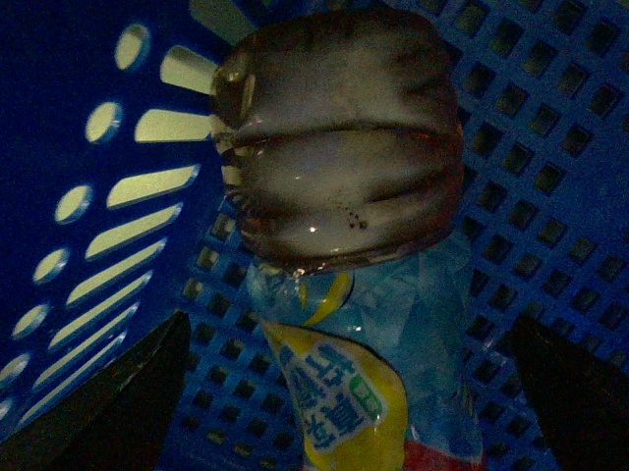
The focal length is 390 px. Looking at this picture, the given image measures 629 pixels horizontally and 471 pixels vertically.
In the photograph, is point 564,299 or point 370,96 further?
point 564,299

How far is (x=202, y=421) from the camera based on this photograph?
0.175 metres

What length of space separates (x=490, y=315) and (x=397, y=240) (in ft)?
0.308

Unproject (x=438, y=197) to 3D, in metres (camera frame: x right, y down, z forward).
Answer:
(0.027, -0.009, 0.085)

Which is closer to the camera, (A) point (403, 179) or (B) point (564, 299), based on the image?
(A) point (403, 179)

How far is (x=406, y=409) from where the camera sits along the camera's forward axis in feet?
0.322

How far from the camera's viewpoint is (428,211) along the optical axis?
0.280 ft

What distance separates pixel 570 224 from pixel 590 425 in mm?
91

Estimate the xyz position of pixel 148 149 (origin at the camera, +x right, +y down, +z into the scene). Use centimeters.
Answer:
(-3.8, -2.1, 9.0)

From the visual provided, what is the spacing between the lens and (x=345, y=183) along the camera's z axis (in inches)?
3.11

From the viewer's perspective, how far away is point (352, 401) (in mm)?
99

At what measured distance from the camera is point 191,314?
0.531ft

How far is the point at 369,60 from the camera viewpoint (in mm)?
76

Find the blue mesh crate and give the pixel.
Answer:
[550,147]

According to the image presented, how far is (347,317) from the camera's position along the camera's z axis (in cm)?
8.8

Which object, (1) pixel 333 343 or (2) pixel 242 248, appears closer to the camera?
(1) pixel 333 343

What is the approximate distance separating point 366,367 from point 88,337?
8.4cm

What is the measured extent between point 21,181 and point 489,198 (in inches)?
5.43
